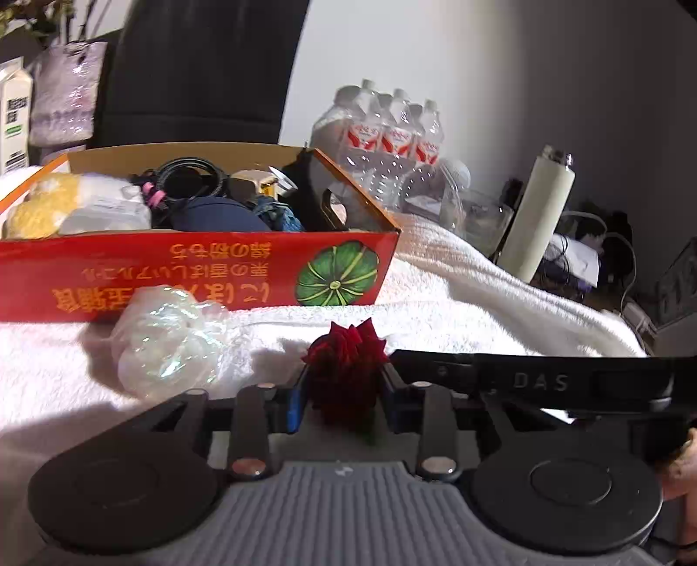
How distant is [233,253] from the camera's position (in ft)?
0.582

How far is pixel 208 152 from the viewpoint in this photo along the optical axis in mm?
330

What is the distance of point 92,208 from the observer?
0.166 metres

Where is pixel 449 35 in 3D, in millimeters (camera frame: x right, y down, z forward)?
(194, -482, 451)

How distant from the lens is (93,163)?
273 mm

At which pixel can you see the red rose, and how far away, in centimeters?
(346, 370), 14.5 centimeters

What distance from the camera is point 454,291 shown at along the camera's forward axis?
0.286 meters

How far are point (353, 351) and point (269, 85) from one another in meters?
0.366

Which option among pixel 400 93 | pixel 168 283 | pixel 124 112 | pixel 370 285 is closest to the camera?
pixel 168 283

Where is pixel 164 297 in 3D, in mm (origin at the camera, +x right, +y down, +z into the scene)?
(-91, 3, 146)

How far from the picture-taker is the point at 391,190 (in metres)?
0.589

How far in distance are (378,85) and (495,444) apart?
0.576 m

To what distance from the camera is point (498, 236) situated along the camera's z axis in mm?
353

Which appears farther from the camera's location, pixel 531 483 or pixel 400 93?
pixel 400 93

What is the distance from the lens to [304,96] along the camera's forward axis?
1.536 ft

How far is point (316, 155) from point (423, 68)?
325 millimetres

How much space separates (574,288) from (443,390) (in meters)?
0.531

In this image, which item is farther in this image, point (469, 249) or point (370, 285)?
point (469, 249)
